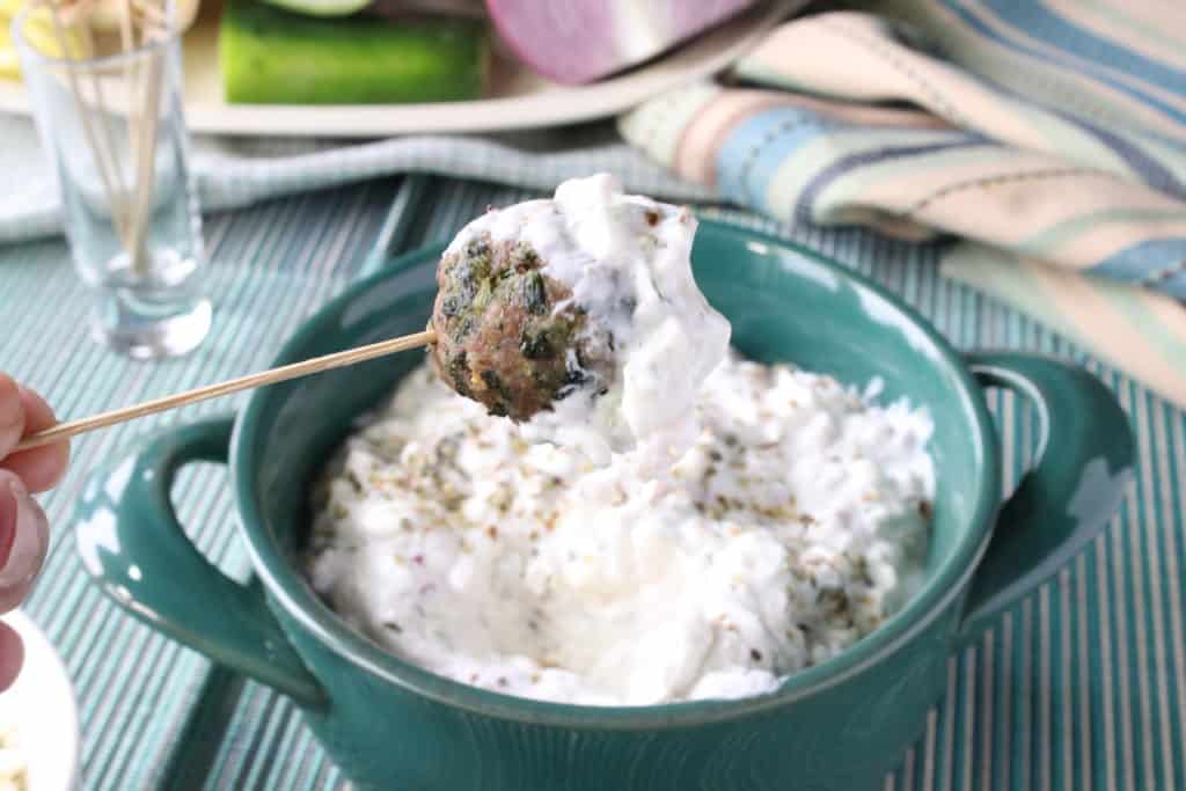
I want the one farther from the camera, the white yogurt dip at pixel (627, 543) or the dollop of sauce on meatball at pixel (581, 322).
the white yogurt dip
Next: depth of the spot at pixel (416, 627) minus depth of the meatball at pixel (511, 330). (Unit: centimetres)
4.4 centimetres
Distance from camera: which is greater, the bowl handle at pixel (177, 565) or the wooden toothpick at pixel (229, 387)?
the bowl handle
For this image, determine the depth of the spot at pixel (15, 354). (Unit: centimetres)
46.1 centimetres
Distance between the wooden toothpick at pixel (229, 387) and the spot at pixel (1082, 279) please
(Unit: centimetres)
23.9 centimetres
